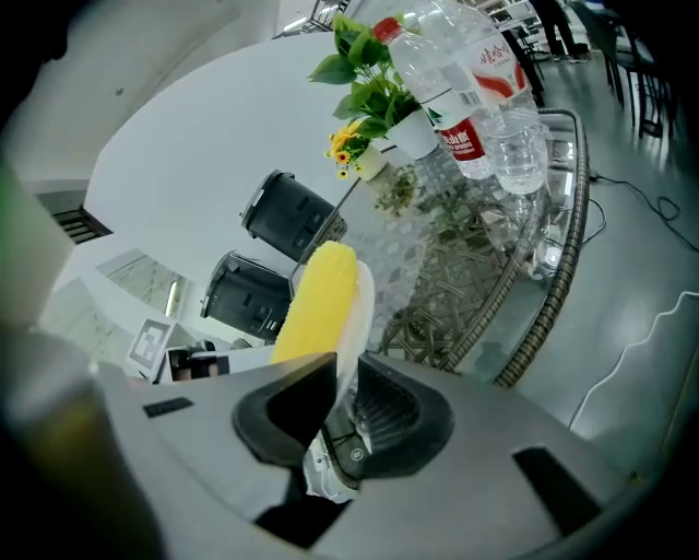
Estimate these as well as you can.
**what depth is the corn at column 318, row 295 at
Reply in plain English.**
The corn at column 318, row 295 sits about 13.3 cm away.

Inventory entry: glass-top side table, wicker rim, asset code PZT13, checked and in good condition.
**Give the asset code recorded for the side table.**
The side table's asset code is PZT13.

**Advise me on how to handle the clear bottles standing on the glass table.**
Grip them gently around the middle, since thin plastic bottles can crumple or tip over easily.

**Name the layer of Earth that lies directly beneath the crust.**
The mantle

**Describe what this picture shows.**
A wide-angle gripper view shows a yellow corn cob by a white dish in front of the jaws, with a wicker-edged glass table holding clear bottles and potted plants, and two black bins nearby.

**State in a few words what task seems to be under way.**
Gripping or placing a yellow corn cob

